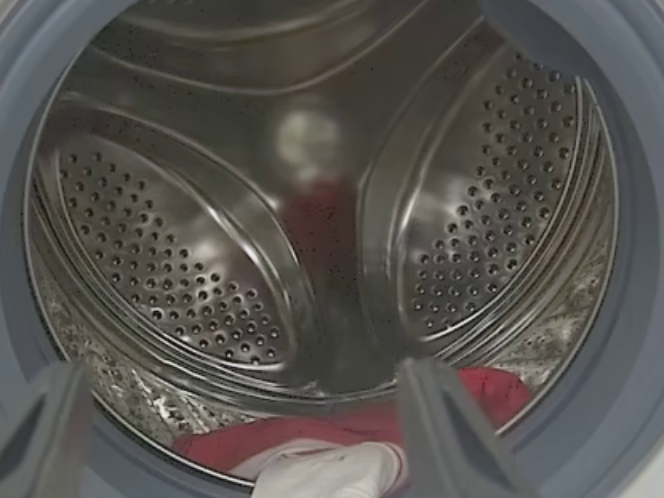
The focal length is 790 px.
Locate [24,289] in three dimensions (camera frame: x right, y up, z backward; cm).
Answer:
(-14.9, -1.9, -37.2)

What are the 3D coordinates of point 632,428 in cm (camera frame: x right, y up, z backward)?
(13.7, -8.2, -36.9)

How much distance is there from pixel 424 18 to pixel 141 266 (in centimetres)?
33.3

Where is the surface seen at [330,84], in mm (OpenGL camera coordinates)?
(-3, 138, -692)

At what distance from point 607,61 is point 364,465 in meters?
0.244

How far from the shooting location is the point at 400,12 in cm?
66.7

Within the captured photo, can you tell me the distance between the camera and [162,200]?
2.387 ft

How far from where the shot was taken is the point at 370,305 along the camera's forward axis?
2.522 ft

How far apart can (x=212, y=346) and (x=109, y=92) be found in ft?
0.845

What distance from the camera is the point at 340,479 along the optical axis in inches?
17.16

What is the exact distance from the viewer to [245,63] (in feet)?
2.226

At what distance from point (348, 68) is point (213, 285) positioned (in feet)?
0.769

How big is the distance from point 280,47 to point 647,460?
44.1 cm

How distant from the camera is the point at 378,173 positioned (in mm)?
725

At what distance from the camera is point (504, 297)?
77.3 centimetres

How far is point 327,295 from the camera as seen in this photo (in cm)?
76.2

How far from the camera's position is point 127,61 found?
2.213 ft
